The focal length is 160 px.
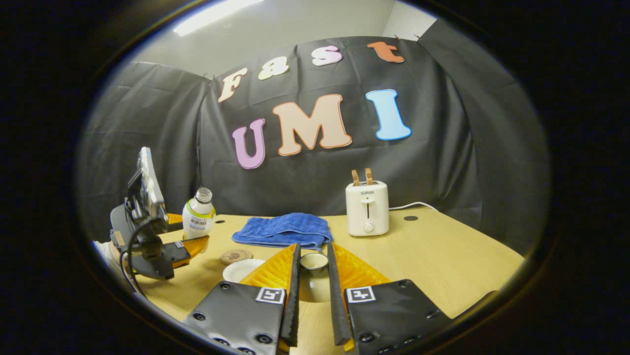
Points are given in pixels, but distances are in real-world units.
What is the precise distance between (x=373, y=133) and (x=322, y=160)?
0.297m

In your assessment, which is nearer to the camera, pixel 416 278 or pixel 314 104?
pixel 416 278

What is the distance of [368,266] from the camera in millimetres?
94

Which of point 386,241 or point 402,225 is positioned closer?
point 386,241

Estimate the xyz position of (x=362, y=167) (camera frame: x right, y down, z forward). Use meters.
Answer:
(0.216, -0.075, 0.733)

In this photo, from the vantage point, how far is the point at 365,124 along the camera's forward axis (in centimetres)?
70.2

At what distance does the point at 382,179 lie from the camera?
2.229 feet

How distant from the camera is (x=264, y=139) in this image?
0.873m

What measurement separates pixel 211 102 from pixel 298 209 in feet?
4.126

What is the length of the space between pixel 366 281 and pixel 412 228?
461 millimetres

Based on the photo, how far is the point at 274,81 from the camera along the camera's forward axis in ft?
2.743

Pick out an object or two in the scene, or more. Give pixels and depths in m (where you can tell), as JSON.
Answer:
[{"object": "pale wooden table", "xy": [443, 261]}, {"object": "cream toaster", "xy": [366, 207], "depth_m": 0.425}, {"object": "blue towel", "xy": [283, 230], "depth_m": 0.461}]

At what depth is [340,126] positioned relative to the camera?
0.743m

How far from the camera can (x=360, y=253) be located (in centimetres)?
34.9

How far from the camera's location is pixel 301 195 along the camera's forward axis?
0.841 meters

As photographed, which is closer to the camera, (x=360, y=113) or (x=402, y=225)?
(x=402, y=225)

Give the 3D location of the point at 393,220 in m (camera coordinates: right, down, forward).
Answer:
(0.291, 0.169, 0.539)

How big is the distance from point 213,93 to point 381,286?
165.0 cm
